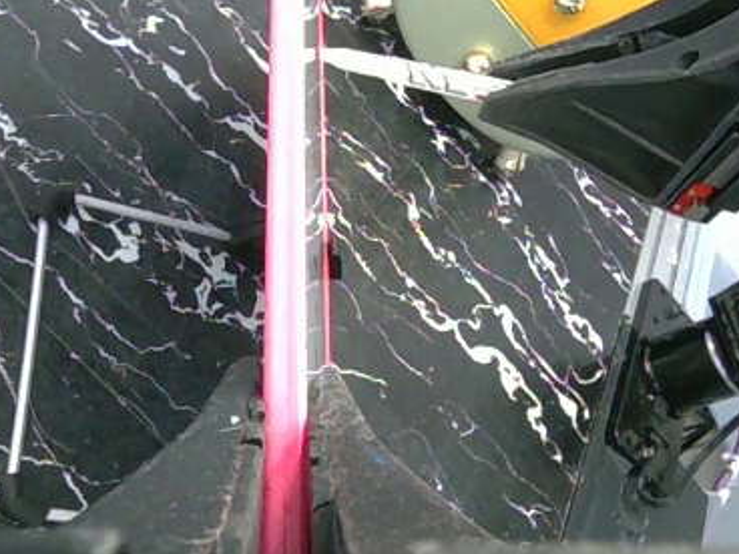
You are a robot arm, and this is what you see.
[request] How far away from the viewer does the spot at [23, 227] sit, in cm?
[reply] Close to 38.4 centimeters.
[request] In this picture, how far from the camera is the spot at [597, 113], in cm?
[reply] The spot at [597, 113] sits about 34.2 centimeters away.
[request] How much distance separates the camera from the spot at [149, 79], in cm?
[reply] 47.3 centimeters from the camera.
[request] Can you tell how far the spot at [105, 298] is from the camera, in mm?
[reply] I'd estimate 398 millimeters.
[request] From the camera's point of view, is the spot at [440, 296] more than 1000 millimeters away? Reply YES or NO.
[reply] NO
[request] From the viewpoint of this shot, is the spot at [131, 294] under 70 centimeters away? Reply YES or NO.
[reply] YES
